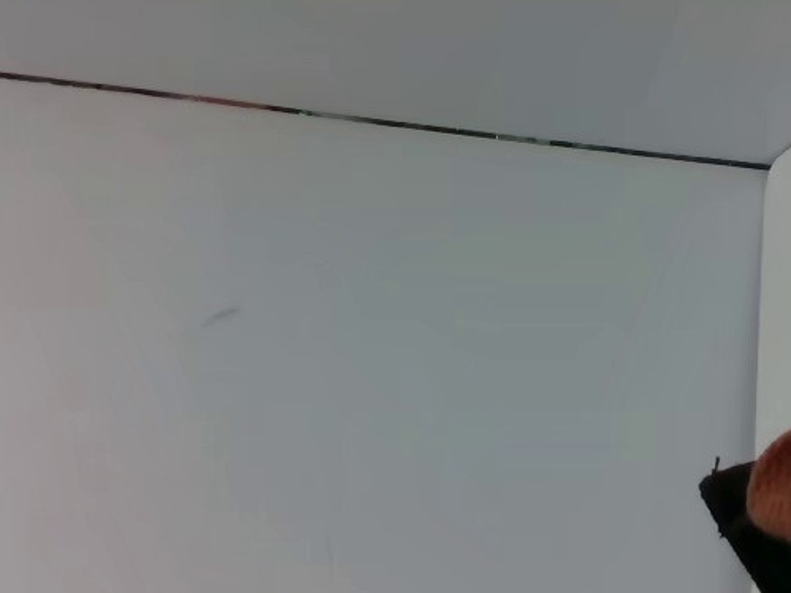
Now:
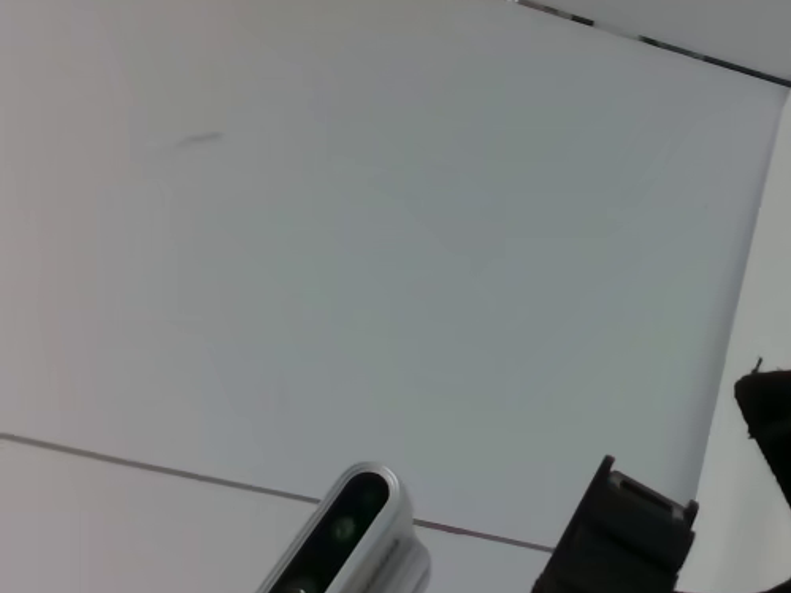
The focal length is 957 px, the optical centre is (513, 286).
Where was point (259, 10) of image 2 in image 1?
[263, 188]
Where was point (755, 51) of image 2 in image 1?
[728, 144]
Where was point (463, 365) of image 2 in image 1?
[504, 487]
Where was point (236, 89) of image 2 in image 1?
[252, 263]
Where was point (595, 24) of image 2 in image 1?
[574, 145]
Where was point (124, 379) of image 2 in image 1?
[182, 556]
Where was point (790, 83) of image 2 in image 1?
[766, 166]
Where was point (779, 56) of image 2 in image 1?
[752, 143]
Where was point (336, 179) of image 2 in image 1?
[356, 330]
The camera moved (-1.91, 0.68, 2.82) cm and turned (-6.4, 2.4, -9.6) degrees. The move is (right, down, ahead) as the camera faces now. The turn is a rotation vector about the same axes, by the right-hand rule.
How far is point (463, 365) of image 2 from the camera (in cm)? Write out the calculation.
In image 1: (504, 487)
Lens distortion: small
Without the rotation = (504, 487) rotated by (6.4, -2.4, 9.6) degrees = (440, 371)
Parallax in x = 440 − 463 = -23 px
Pixels from centre = 440 − 513 = -73 px
Depth = (focal length × move right − pixels from centre × move ahead) ÷ parallax = (957 × (-1.91) − (-73) × 2.82) ÷ (-23) = (-1827.87 − (-205.86)) ÷ (-23) = -1622.01 ÷ (-23) = 70.5 cm
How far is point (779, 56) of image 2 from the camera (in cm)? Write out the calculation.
In image 1: (752, 143)
Lens distortion: small
Without the rotation = (752, 143) rotated by (6.4, -2.4, 9.6) degrees = (744, 73)
Parallax in x = 744 − 779 = -35 px
Pixels from centre = 744 − 513 = 231 px
Depth = (focal length × move right − pixels from centre × move ahead) ÷ parallax = (957 × (-1.91) − 231 × 2.82) ÷ (-35) = (-1827.87 − 651.42) ÷ (-35) = -2479.29 ÷ (-35) = 70.8 cm
